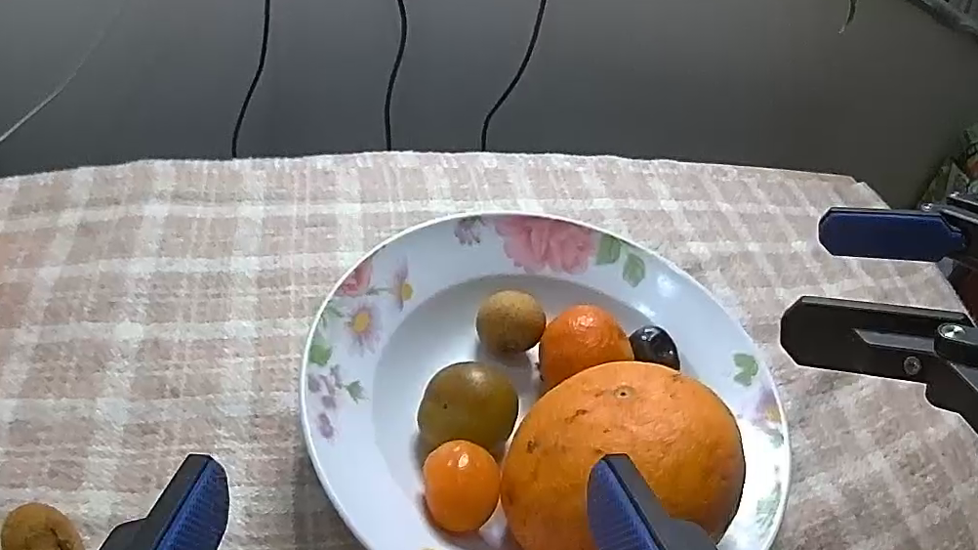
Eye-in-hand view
For the tiny tangerine near <460, 473> to end up where the flowered plate near <400, 318> is, the camera-frame move is 18 mm left, 44 mm up and 52 mm forward.
The translation of the flowered plate near <400, 318> that puts it where the small brown fruit near <509, 322> is, in camera coordinates, is 41 mm right, 2 mm down and 0 mm back.
